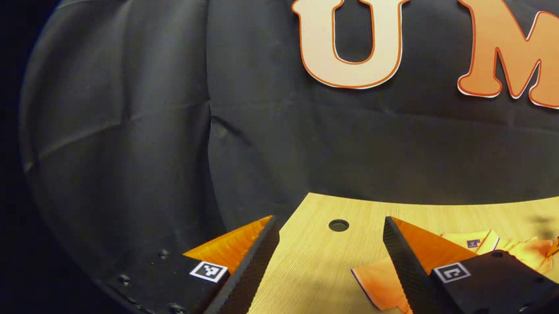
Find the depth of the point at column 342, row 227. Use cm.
Looks like 51.5 cm.
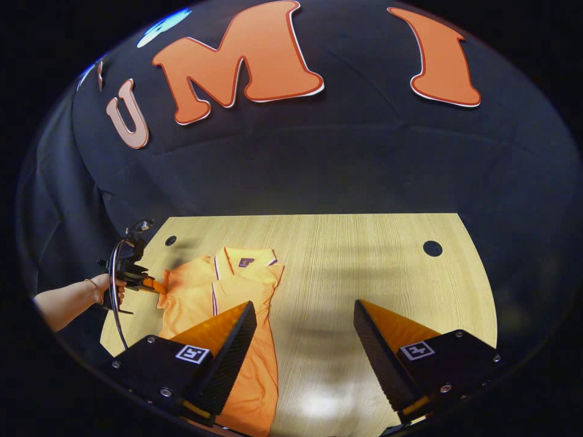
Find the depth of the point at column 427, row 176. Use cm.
Looks like 38.2 cm.
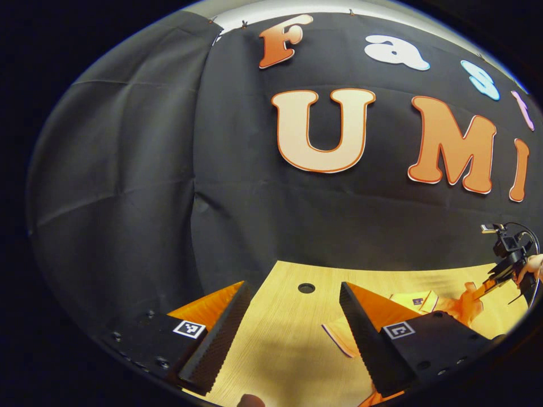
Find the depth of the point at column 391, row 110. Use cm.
Looks like 35.1 cm.
